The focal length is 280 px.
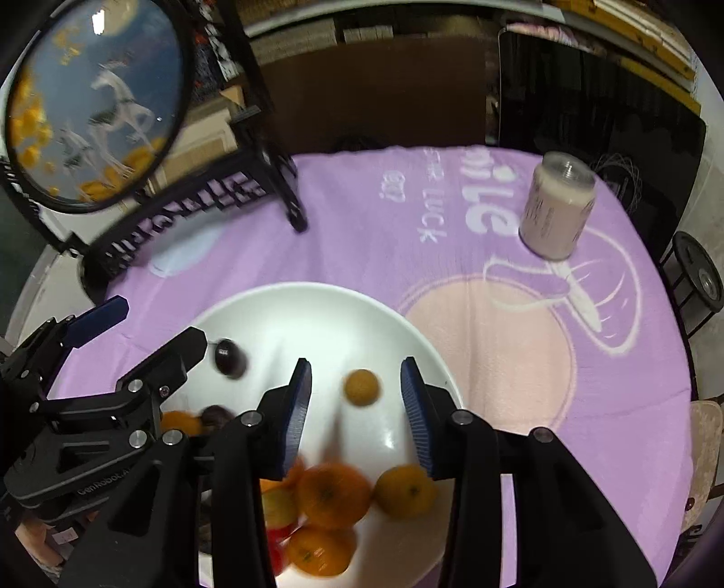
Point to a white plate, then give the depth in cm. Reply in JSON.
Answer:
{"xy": [317, 303], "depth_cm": 21.4}

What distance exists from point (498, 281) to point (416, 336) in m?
0.11

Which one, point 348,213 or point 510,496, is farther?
point 348,213

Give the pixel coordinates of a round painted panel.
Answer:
[91, 104]

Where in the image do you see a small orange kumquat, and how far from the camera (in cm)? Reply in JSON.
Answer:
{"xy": [361, 387], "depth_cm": 17.6}

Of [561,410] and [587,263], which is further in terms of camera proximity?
[587,263]

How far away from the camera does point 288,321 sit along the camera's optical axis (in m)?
0.22

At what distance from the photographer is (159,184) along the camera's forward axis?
27.5 cm

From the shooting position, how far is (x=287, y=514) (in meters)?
0.12

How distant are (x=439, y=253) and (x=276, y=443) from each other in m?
0.23

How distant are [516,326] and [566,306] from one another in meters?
0.06

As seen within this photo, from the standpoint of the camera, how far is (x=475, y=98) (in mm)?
656

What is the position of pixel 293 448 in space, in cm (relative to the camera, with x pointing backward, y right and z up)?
(-7.8, -2.1, -4.9)

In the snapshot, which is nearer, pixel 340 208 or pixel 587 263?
pixel 587 263

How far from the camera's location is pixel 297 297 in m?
0.22

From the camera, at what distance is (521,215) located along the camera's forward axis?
0.27 metres

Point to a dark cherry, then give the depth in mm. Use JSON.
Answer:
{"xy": [227, 356], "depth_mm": 201}

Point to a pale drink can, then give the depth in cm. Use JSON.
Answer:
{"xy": [554, 211], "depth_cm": 18.6}

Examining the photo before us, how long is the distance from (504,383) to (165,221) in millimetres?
436

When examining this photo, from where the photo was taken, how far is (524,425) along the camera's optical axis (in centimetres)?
15.6

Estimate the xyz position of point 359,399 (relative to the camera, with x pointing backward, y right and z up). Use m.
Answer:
(-0.177, 0.001, -0.069)

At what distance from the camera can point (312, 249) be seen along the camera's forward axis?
0.29 m
